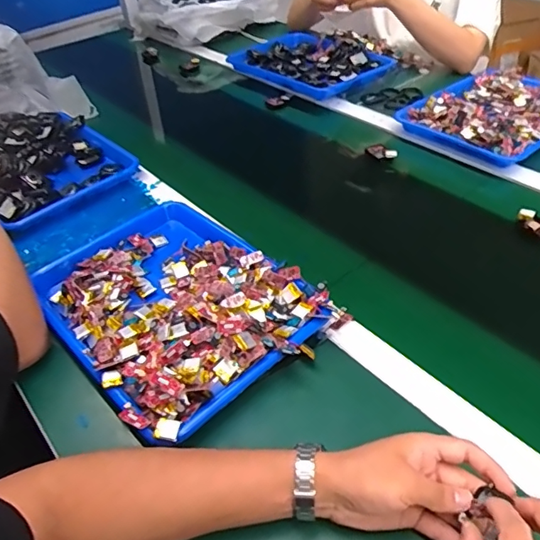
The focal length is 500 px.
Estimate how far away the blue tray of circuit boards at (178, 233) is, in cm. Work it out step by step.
Edge pixels: (99, 236), (234, 400)
Physical size ≈ 25.9 cm
Apparent size = √((234 - 99)² + (400 - 236)²) = 212 px
Distance = focal length × physical size / apparent size = 500 × 25.9 / 212 = 61.1 cm
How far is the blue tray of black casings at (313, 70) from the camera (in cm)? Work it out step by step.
Edge pixels: (227, 59), (396, 64)
Physical size ≈ 39.3 cm
Apparent size = √((396 - 227)² + (64 - 59)²) = 169 px
Distance = focal length × physical size / apparent size = 500 × 39.3 / 169 = 116.3 cm
